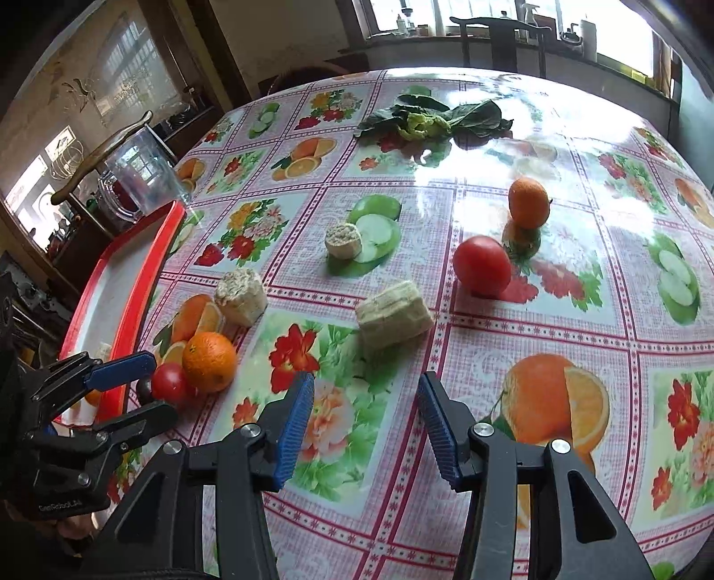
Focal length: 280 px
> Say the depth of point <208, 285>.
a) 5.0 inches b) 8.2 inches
b
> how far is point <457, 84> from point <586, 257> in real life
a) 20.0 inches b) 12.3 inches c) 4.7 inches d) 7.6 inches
b
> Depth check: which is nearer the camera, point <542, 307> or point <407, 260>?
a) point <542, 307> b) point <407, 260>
a
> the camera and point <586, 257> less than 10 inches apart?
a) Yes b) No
a
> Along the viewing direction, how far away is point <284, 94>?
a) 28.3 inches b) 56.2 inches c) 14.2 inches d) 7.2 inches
c
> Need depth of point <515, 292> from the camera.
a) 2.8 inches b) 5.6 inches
b
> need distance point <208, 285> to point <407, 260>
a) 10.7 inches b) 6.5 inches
b
